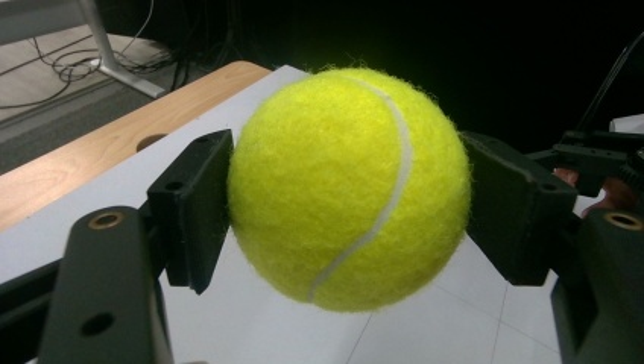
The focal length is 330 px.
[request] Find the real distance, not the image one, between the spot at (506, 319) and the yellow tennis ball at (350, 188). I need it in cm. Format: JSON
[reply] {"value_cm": 27.2}
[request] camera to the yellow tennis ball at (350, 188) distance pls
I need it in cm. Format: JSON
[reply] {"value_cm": 7.5}
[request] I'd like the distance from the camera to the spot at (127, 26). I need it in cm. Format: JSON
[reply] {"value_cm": 172.5}
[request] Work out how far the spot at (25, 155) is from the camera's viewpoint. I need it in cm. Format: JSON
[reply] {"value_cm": 127.8}
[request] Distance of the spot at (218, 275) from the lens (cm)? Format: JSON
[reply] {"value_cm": 27.4}
